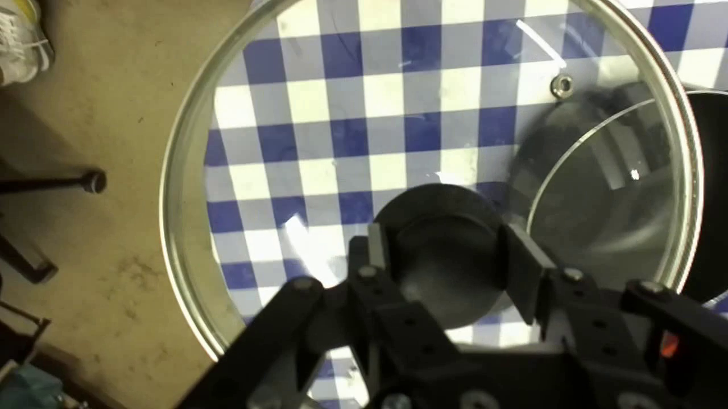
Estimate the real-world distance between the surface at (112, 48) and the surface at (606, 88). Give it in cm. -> 127.7 cm
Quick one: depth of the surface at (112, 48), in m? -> 1.194 m
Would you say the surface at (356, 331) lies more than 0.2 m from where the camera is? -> no
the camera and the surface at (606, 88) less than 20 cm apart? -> no
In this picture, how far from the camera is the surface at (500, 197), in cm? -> 49.8 cm
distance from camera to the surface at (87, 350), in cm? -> 166.4 cm
